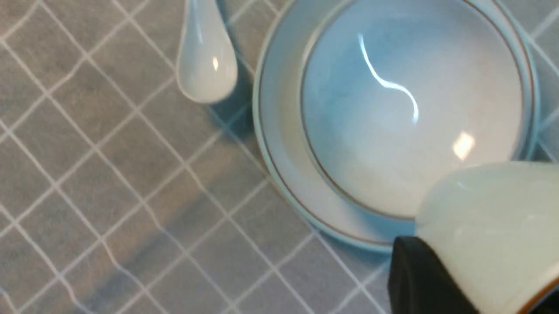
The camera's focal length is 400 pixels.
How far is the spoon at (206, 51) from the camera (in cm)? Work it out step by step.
True size ≈ 3.7 cm
Edges: (179, 51), (234, 51)
Size in the image = 234 − 179 = 55 px
Distance = focal length × true size ÷ size in the image = 400 × 3.7 ÷ 55 = 26.9 cm
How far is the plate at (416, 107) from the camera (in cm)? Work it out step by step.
True size ≈ 14.7 cm
Edges: (299, 109), (531, 109)
Size in the image = 531 − 299 = 232 px
Distance = focal length × true size ÷ size in the image = 400 × 14.7 ÷ 232 = 25.3 cm
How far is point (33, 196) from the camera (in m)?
0.278
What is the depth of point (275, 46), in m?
0.252
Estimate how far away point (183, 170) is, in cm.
27.5
